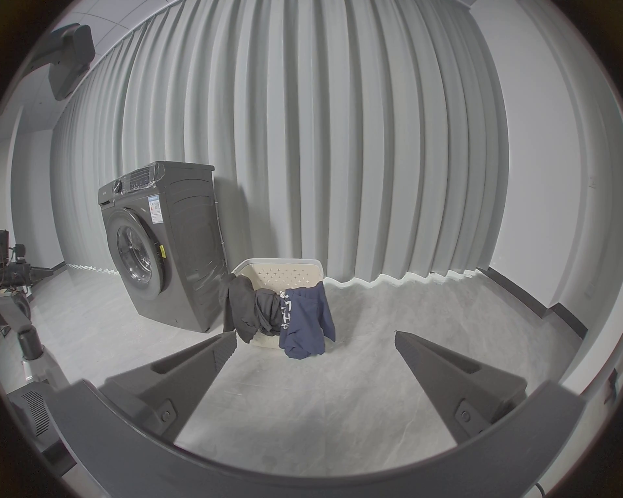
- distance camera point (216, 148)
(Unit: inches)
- 34.6 inches
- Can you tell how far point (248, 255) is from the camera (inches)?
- 46.8 inches
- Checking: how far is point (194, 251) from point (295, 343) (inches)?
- 24.2 inches
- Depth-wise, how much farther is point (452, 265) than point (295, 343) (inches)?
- 24.1 inches
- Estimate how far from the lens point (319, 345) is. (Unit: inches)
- 21.1 inches
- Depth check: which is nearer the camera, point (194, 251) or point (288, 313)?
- point (288, 313)
